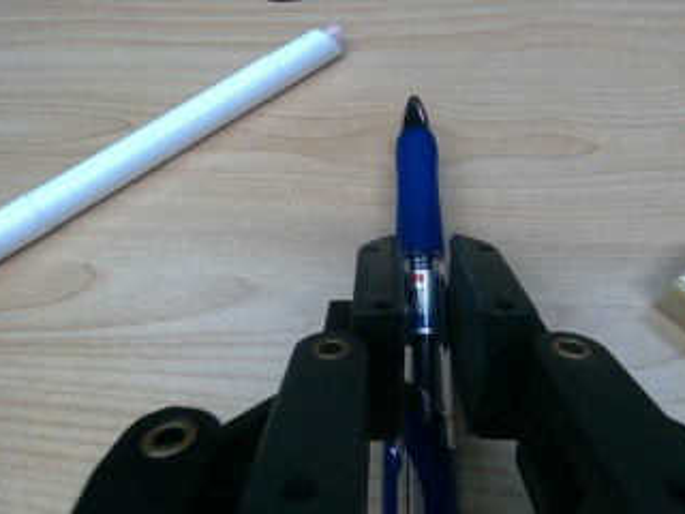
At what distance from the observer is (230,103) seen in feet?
0.538

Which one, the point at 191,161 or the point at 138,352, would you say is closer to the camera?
the point at 138,352

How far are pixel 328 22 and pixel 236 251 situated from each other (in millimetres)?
114

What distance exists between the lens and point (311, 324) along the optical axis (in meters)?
0.124

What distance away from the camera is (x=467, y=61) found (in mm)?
168

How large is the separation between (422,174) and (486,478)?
70mm

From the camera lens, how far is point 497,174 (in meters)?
0.139

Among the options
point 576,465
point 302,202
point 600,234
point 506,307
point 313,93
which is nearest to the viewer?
point 576,465

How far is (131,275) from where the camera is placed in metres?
0.142

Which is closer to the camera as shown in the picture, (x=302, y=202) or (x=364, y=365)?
(x=364, y=365)

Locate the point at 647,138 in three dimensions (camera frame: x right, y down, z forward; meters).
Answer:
(0.095, -0.037, 0.137)

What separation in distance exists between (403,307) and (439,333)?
0.016 meters

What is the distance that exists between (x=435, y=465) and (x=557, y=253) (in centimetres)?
7.1

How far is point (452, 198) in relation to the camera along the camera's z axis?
13.7cm

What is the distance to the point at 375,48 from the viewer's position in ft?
0.592

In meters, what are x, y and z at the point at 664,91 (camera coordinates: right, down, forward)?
(0.107, -0.055, 0.145)

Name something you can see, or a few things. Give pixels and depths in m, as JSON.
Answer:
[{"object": "white pen", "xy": [144, 140], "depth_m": 0.158}, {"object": "blue pen", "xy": [416, 170], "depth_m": 0.118}]

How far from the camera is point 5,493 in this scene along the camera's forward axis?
0.376 feet
